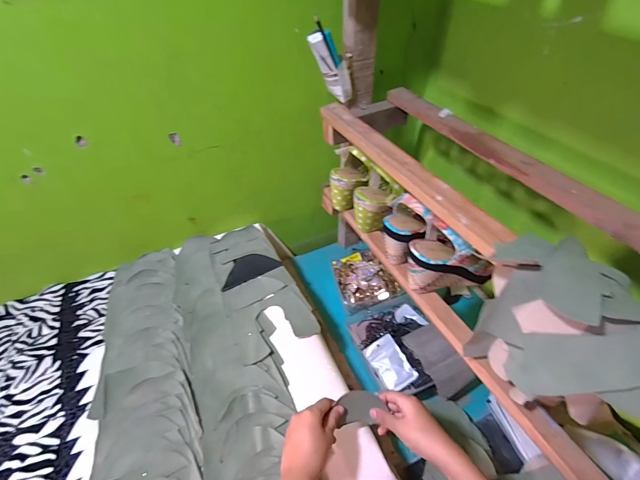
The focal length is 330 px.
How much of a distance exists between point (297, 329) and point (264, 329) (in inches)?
2.69

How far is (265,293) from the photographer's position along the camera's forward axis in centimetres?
69.6

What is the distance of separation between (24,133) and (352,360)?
0.750 metres

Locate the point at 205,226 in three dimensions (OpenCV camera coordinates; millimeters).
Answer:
(-284, -34, 809)

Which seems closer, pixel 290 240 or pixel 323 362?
pixel 323 362

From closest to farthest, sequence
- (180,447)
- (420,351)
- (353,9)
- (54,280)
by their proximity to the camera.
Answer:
(180,447) < (353,9) < (420,351) < (54,280)

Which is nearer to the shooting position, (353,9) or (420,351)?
(353,9)

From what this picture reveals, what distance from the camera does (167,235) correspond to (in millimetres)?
776

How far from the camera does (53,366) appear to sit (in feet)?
1.946

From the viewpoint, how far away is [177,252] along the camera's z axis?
79.5cm

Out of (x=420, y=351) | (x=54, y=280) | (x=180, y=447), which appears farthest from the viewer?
(x=54, y=280)

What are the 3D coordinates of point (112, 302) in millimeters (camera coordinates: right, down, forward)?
(-441, 133, 691)

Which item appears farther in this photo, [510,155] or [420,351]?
[420,351]

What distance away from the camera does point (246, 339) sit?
2.022ft

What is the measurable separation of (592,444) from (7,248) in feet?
4.021

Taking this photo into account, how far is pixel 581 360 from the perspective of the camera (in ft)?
0.948

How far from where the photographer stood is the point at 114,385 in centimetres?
55.4

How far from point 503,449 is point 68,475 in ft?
2.404

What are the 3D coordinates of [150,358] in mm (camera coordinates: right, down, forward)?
(-308, 216, 591)

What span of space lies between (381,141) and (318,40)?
216 millimetres

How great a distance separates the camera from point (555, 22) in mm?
536

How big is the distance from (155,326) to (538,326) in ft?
2.094

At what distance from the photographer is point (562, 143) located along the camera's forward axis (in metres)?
0.596
